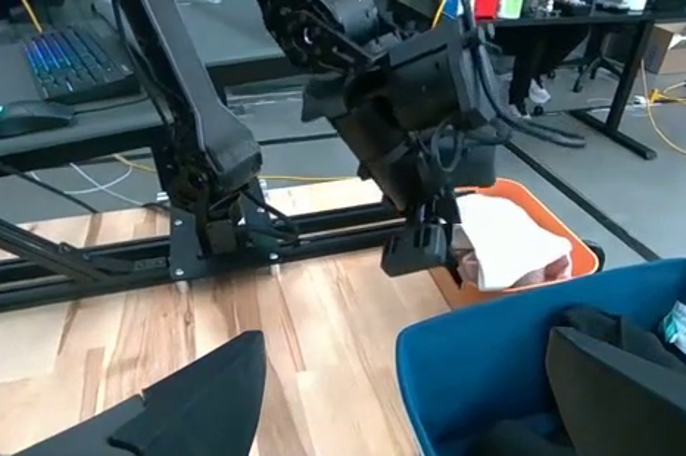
The white cloth near (523,255) closer than 75 centimetres to the fingertips?
(1) Yes
(2) No
1

